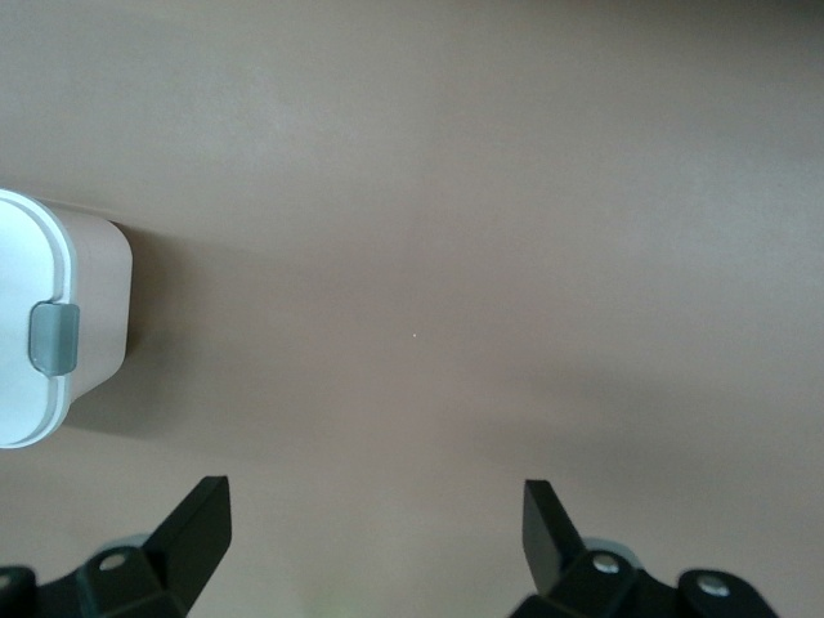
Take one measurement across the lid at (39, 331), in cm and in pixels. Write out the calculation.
True span ≈ 21.7 cm
Endpoints: (39, 204), (39, 439)
Apparent span = 439 - 204 = 235 px
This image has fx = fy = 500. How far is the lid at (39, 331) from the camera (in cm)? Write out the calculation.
Distance from the camera = focal length × true span / apparent span = 500 × 21.7 / 235 = 46.2 cm
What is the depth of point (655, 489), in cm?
60.6
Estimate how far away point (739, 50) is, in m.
0.515
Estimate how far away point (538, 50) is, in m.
0.522
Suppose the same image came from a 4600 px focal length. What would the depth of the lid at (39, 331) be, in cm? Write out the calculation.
Distance from the camera = focal length × true span / apparent span = 4600 × 21.7 / 235 = 424.8 cm
